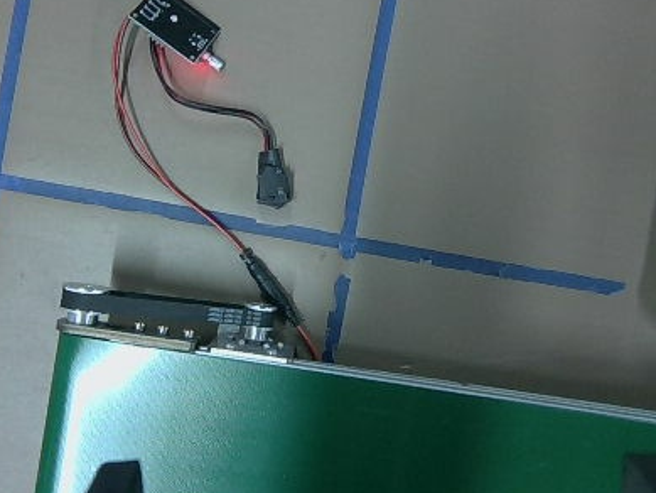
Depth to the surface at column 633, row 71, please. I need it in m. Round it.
I'd estimate 0.52 m.
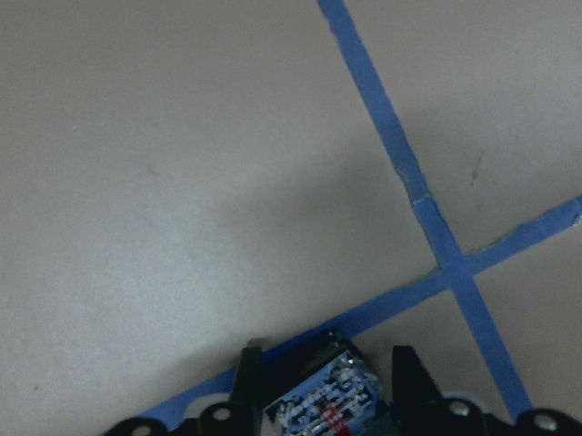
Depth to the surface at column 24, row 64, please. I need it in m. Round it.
I'd estimate 0.16 m.
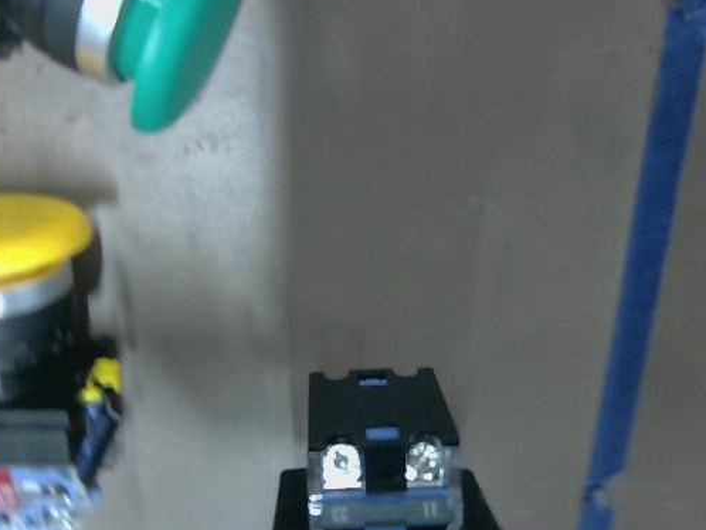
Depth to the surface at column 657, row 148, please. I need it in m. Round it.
I'd estimate 0.17 m.
